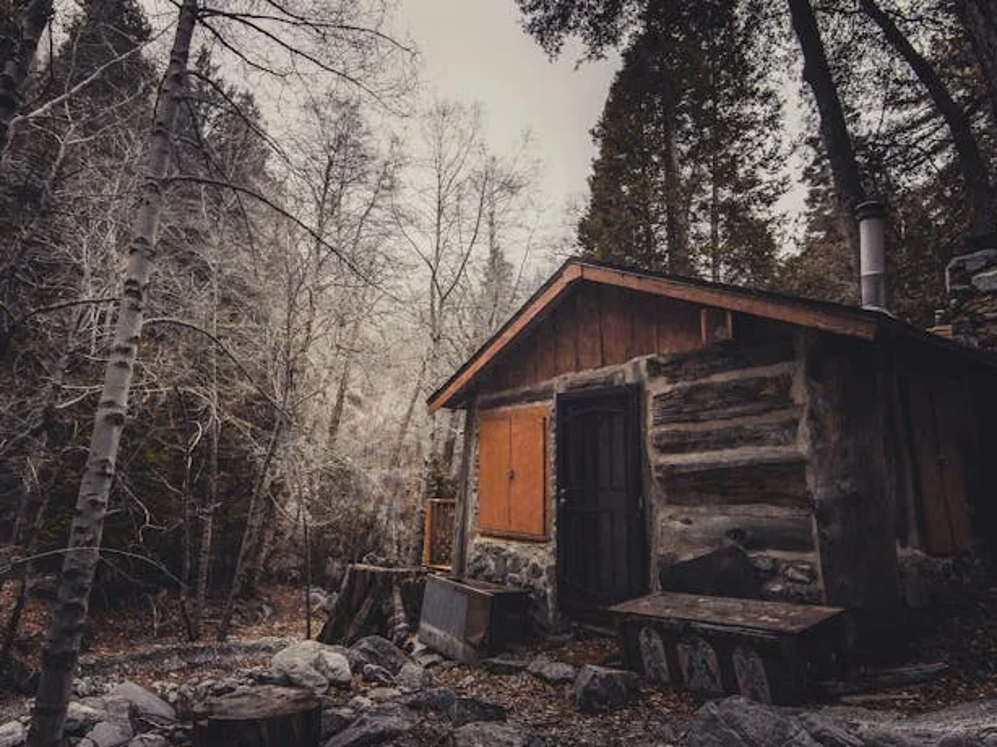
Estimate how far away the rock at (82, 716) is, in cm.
428.9
